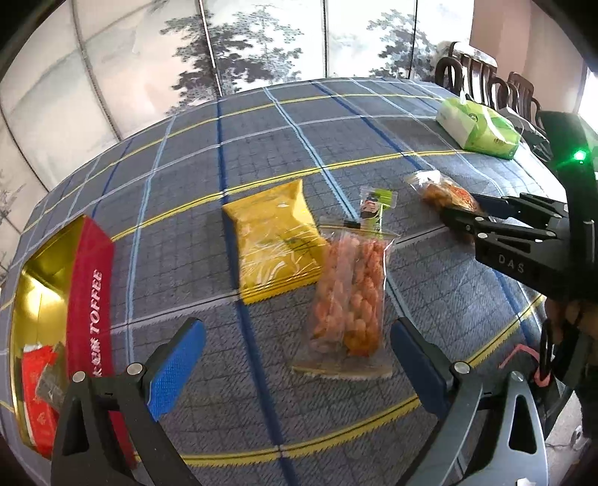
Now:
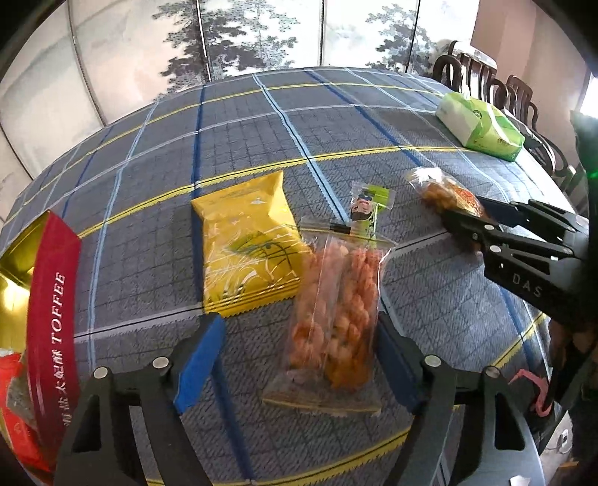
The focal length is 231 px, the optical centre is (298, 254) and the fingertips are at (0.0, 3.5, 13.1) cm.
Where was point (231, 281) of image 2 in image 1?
[263, 270]
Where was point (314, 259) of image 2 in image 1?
[332, 250]
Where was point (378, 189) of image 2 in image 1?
[383, 192]
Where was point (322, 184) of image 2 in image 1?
[335, 190]
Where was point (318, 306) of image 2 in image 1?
[336, 286]
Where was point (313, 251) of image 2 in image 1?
[330, 243]
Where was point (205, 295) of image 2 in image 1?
[241, 283]
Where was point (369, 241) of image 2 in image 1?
[376, 234]
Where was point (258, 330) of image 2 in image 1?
[287, 310]
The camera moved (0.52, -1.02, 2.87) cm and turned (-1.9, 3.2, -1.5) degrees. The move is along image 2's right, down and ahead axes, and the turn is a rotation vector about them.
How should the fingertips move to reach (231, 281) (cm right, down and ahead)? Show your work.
Same point in image 1: (263, 270)
Lens distortion: small
Corrected for the turn = (263, 270) rotated by (1.9, -3.2, 1.5) degrees = (249, 261)
Shift in y = 261 - 281 = -20 px
Pixels from centre = 261 - 254 = 7 px
Depth = (focal length · move down - pixels from centre · move ahead) / shift = (231 · (-1.02) - 7 · 2.87) / (-20) = (-235.62 - 20.09) / (-20) = -255.71 / (-20) = 12.8 cm
Right of the camera = (x - centre x) · depth / focal length = (231 - 298) · 12.8 / 231 = -3.7 cm
Down from the camera = (y - centre y) · depth / focal length = (281 - 254) · 12.8 / 231 = 1.5 cm
From the fingertips = (right, down, depth) - fingertips = (-3.7, 1.5, 12.8) - (0.0, 3.5, 13.1) = (-3.7, -2.0, -0.3) cm
Between the fingers? no
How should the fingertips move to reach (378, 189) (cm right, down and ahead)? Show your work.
Same point in image 1: (383, 192)
Lens distortion: small
Corrected for the turn = (383, 192) rotated by (1.9, -3.2, 1.5) degrees = (371, 187)
Shift in x = 371 - 378 = -7 px, too small to triangulate
Depth by eye ≈ 15.1 cm
Right of the camera ≈ 5.7 cm
Down from the camera ≈ -4.6 cm
From the fingertips = (right, down, depth) - fingertips = (5.7, -4.6, 15.1) - (0.0, 3.5, 13.1) = (5.7, -8.1, 2.0) cm
Between the fingers? no
